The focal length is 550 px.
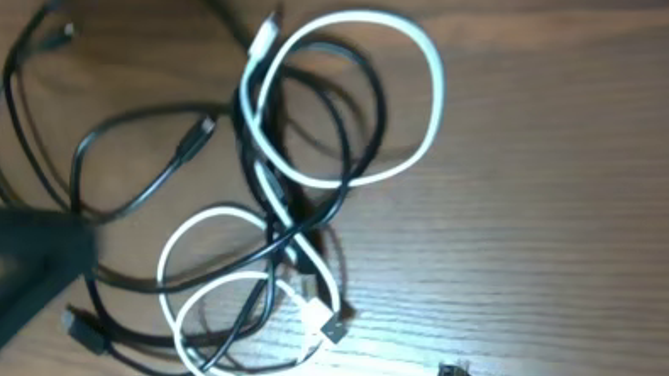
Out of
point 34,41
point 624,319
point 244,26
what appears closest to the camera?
point 624,319

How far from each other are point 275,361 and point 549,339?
5.68 inches

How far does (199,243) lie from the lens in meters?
0.311

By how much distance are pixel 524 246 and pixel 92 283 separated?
0.254 metres

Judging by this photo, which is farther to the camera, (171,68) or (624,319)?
(171,68)

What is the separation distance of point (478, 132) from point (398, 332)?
109 mm

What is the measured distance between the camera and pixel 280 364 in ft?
1.003

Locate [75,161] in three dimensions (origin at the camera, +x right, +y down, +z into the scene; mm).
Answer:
(-159, -16, 325)

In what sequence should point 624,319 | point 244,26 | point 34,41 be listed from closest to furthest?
1. point 624,319
2. point 244,26
3. point 34,41

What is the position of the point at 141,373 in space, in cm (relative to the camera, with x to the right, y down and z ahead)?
(-12.2, 11.7, 33.0)

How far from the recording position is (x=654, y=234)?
25.6 centimetres

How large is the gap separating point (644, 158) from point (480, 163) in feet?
0.224

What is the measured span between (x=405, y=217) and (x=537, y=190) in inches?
2.45

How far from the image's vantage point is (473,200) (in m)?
0.274

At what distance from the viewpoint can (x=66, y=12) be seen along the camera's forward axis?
0.318 m

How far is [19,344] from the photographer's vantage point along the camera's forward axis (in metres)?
0.352

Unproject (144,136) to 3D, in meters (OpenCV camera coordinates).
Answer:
(-0.110, -0.030, 0.313)

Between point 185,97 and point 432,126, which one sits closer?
point 432,126

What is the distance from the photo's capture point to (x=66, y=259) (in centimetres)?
17.2

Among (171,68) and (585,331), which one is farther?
(171,68)

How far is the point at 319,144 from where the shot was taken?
289mm

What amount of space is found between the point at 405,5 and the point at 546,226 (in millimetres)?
124

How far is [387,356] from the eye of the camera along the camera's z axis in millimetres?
291
